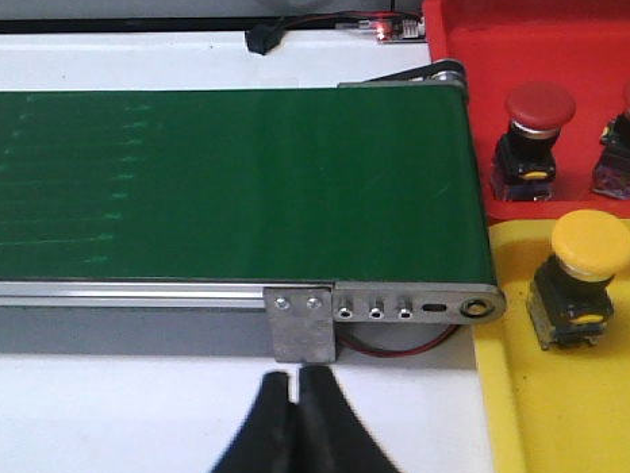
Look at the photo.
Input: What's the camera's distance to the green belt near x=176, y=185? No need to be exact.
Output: ~36 centimeters
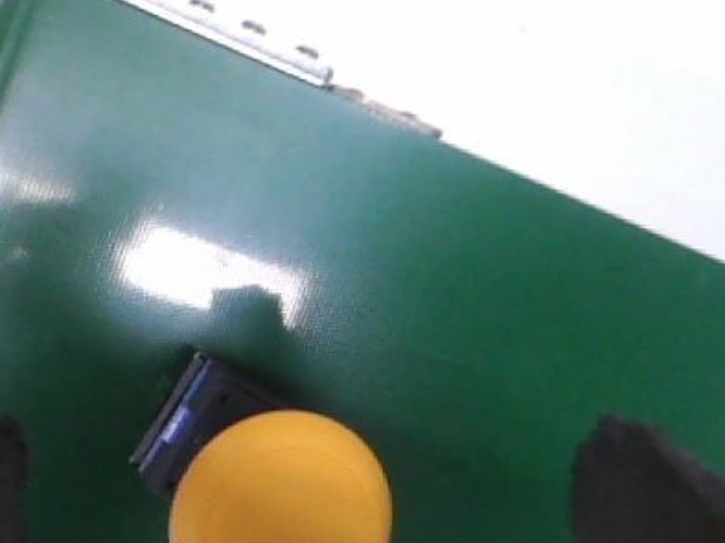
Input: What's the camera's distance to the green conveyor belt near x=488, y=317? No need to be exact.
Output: ~24 centimeters
